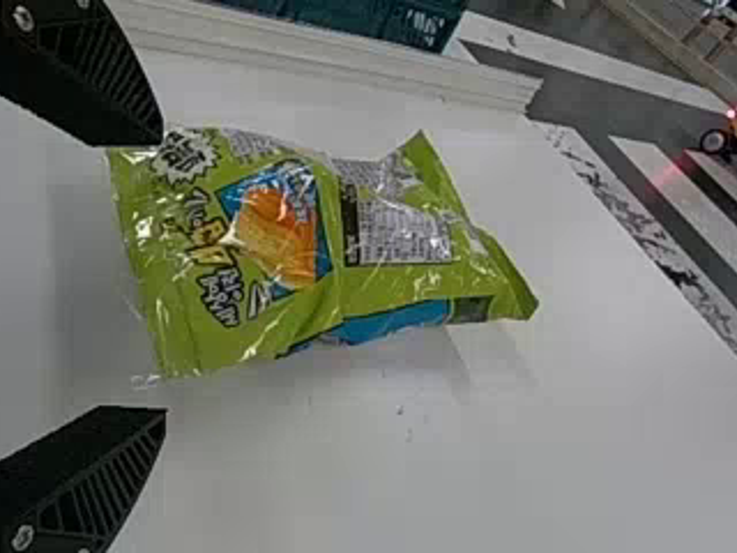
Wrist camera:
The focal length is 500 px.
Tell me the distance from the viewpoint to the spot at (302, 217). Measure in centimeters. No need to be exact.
25 centimeters.
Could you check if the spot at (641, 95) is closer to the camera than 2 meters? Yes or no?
No.
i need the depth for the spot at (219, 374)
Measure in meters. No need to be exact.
0.25 meters.
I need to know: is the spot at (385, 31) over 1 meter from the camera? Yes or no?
No.
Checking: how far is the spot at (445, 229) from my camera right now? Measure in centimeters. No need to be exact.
29 centimeters.
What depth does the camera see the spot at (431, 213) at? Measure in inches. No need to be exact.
11 inches.
